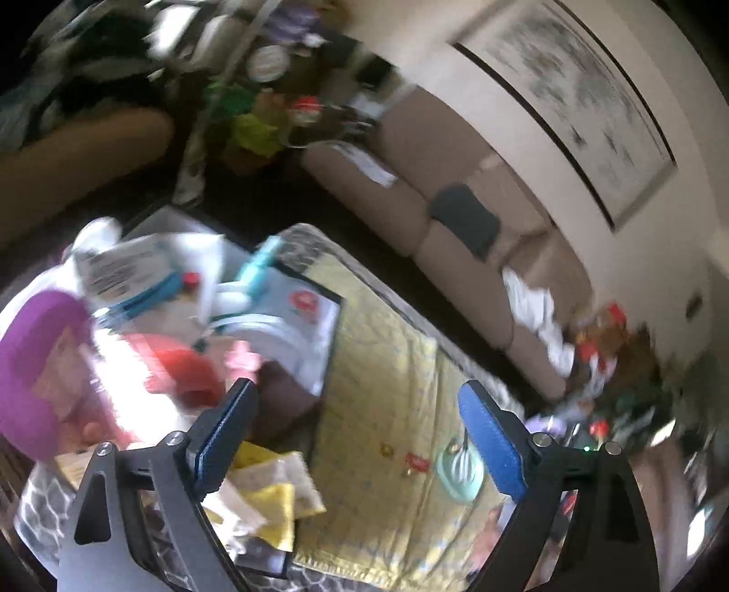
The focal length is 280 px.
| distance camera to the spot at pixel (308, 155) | 102 centimetres |
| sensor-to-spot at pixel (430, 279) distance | 115 centimetres |
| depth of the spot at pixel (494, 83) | 119 centimetres |
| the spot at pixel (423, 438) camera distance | 47 centimetres |
